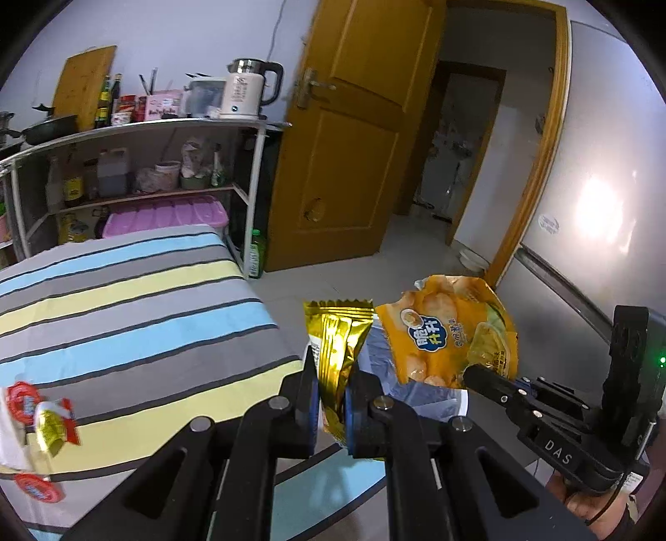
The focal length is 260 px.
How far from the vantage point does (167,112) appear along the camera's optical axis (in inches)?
25.40

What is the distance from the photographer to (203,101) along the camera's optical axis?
0.730 meters

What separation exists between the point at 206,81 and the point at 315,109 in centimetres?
47.6

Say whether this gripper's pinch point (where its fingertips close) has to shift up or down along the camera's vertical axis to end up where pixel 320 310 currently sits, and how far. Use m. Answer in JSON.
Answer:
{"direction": "up", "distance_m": 0.024}

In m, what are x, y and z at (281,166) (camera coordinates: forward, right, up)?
(0.973, -0.199, 0.498)

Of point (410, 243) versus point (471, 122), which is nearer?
point (410, 243)

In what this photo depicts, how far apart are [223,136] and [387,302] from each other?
118.6 cm

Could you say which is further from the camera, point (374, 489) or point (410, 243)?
point (410, 243)

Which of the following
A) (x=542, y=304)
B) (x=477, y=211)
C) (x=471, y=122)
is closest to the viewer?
(x=542, y=304)

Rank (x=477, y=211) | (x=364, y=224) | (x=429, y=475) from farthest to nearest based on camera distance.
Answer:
1. (x=477, y=211)
2. (x=364, y=224)
3. (x=429, y=475)

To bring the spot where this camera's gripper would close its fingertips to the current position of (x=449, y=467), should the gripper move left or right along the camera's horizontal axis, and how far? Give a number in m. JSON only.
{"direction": "right", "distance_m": 0.033}

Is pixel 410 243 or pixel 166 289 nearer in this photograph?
pixel 166 289

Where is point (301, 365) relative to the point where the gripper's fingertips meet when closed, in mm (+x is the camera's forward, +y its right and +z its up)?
(126, -29, -47)

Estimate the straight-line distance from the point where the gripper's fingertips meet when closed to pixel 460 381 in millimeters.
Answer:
121

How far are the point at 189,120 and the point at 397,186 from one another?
47.83 inches

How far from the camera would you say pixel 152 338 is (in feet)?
0.734

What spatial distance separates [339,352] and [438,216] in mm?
3499

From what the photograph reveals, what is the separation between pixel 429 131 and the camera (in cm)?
235.7

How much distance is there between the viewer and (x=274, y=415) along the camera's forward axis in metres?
0.070

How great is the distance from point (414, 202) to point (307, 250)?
2079 mm

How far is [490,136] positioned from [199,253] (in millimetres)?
2499

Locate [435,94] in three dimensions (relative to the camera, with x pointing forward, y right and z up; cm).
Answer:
(204.3, 116.2, 209.8)

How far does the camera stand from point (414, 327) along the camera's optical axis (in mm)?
202

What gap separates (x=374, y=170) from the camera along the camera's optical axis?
126.8 centimetres

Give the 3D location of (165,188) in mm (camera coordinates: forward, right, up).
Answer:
(901, -724, 428)

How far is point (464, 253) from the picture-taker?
207.6 centimetres

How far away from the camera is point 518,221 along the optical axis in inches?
34.70
